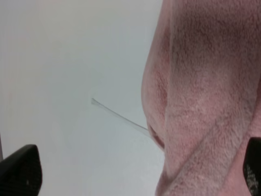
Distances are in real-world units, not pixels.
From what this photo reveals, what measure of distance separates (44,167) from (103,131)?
0.12m

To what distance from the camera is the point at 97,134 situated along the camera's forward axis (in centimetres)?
24.6

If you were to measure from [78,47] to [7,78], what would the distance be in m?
0.13

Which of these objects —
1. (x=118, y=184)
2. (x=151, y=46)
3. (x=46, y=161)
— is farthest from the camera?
(x=46, y=161)

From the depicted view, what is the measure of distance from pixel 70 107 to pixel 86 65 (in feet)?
0.17

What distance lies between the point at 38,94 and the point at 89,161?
0.10 m

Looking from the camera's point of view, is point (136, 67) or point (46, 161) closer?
point (136, 67)

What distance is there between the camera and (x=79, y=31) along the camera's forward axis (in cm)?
23.7

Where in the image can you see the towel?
(203, 102)

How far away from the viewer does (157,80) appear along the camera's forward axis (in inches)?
7.56

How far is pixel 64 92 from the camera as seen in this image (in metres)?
0.26

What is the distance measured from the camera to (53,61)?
0.866 ft

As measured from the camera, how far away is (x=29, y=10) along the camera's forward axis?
27.1cm

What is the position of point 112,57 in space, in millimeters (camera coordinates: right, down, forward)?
(-15, -35, 220)

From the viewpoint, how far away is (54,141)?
0.936ft

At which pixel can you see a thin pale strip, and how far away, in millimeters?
(118, 116), 228 millimeters

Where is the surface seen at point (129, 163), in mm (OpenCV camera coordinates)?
(-1, 61, 230)

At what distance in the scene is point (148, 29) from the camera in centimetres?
19.6

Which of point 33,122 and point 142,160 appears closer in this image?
point 142,160
